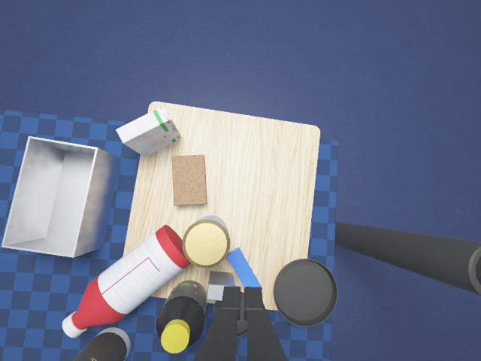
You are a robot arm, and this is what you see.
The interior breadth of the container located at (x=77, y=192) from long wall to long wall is 0.083 metres.
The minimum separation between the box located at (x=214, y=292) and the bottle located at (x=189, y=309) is 0.010 metres.
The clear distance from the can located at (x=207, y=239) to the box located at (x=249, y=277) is 0.016 metres.
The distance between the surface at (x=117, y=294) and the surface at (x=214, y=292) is 0.124 metres.
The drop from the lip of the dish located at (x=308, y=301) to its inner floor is 0.012 metres.
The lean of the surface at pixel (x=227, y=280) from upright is 0 degrees.
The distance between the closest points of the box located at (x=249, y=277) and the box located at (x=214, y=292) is 0.005 metres.
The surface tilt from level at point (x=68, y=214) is 0 degrees.
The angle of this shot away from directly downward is 7 degrees.
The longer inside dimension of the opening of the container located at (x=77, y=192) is 0.136 metres.
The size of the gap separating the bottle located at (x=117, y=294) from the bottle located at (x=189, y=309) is 0.015 metres.
